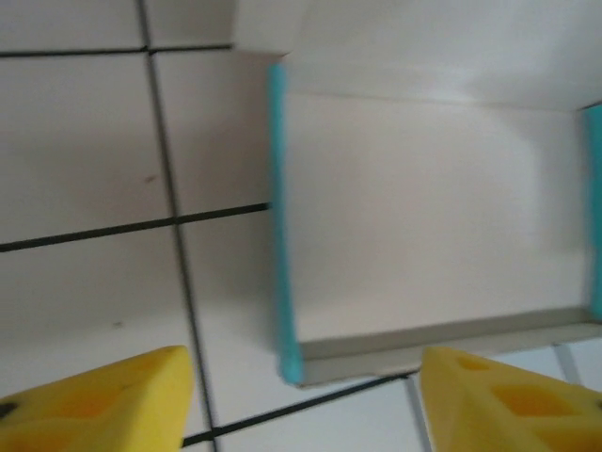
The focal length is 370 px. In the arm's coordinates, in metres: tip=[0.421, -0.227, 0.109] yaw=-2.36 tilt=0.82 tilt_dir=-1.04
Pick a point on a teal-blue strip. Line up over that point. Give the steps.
Teal-blue strip: pixel (593, 113)
Going straight down, the gripper lands at: (254, 359)
Offset right in the image ≈ 0.230 m
Offset up in the image ≈ 0.164 m
Image right, in the arm's axes = (cos(yaw), sin(yaw)) = (cos(-2.36), sin(-2.36)) = (-0.710, -0.704)
Image up, in the arm's axes = (-sin(yaw), cos(yaw)) = (0.704, -0.710)
Move = offset right · image right + offset up · image up = 0.230 · (-0.710, -0.704) + 0.164 · (0.704, -0.710) = (-0.048, -0.278) m
Target = tip + move = (0.421, -0.227) + (-0.048, -0.278) = (0.373, -0.505) m
Distance to move = √((-0.048)² + (-0.278)²) = 0.282 m
Lined up already (within 0.02 m)? 0.282 ≥ 0.02, so no
